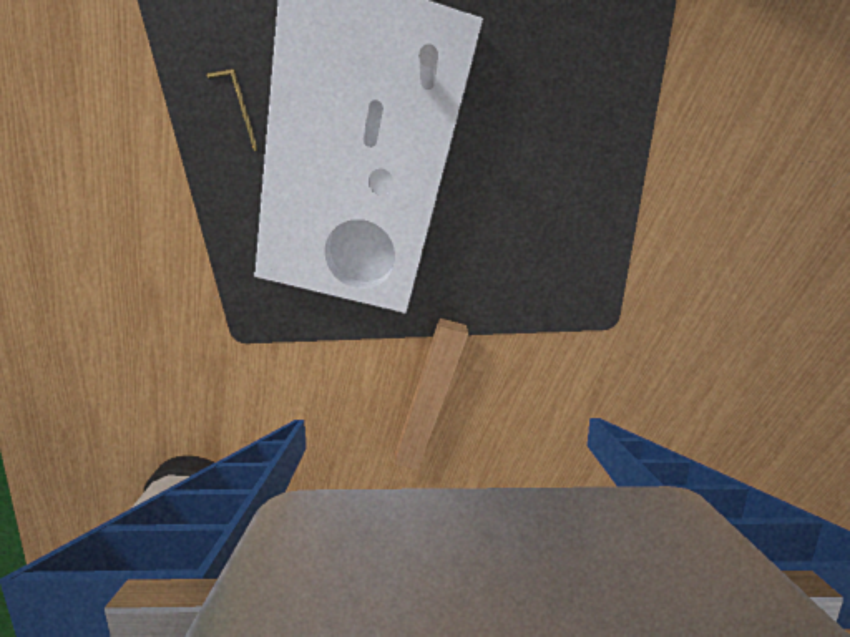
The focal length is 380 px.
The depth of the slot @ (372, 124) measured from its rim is 0.6 cm.
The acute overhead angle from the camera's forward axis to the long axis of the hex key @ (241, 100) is 9 degrees.
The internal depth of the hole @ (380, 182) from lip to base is 0.4 cm.
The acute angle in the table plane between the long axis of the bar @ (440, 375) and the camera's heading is 16 degrees.
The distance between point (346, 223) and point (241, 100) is 10.7 cm.
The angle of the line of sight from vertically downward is 24 degrees.
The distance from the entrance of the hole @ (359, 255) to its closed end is 1.8 cm.
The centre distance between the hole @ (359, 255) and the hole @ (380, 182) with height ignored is 5.6 cm.
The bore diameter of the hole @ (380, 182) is 1.8 cm.
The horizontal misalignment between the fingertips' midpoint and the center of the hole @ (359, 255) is 6.0 cm.
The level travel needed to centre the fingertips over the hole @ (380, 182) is 7.8 cm.
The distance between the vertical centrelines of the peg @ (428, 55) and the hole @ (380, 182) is 7.0 cm.
